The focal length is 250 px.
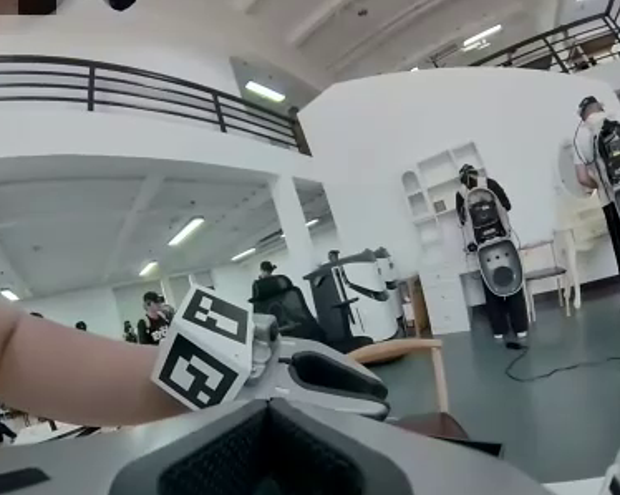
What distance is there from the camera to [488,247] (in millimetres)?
1821

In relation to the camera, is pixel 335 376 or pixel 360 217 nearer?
pixel 335 376

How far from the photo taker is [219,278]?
5894 millimetres

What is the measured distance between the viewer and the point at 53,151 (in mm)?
1253

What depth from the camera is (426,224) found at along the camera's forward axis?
9.633 feet

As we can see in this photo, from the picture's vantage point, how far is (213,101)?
110.51 inches

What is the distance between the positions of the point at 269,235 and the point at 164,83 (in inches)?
160.96

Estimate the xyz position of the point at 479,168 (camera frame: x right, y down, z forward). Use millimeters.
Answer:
(1856, -887, 2519)

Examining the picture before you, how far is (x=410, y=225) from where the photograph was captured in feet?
10.054

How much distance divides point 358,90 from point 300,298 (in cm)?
304.5

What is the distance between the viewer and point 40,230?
7.184ft

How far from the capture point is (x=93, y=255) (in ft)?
11.760

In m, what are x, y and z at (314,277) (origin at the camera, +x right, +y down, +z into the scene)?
(0.043, 0.287, 2.419)

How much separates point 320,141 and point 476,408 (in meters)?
3.703

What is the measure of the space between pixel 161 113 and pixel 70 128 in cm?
111.5

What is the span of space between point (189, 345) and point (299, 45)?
6951 mm

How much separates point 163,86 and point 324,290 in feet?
9.597

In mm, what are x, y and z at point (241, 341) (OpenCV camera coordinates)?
(-49, 69, 169)

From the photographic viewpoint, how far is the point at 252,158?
2.818 meters

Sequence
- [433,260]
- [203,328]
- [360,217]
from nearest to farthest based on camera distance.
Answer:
[203,328] < [433,260] < [360,217]

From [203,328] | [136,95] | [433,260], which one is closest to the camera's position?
[203,328]

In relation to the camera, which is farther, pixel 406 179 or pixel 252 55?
pixel 252 55

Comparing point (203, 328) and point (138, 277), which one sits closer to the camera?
point (203, 328)
